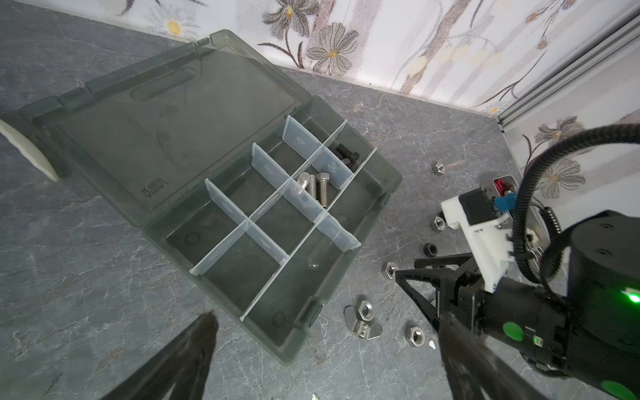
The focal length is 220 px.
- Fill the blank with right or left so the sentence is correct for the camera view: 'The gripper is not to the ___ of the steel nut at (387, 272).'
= right
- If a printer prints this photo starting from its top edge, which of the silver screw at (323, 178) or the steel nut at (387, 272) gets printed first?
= the silver screw
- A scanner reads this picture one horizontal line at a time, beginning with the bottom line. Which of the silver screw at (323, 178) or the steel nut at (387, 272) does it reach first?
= the steel nut
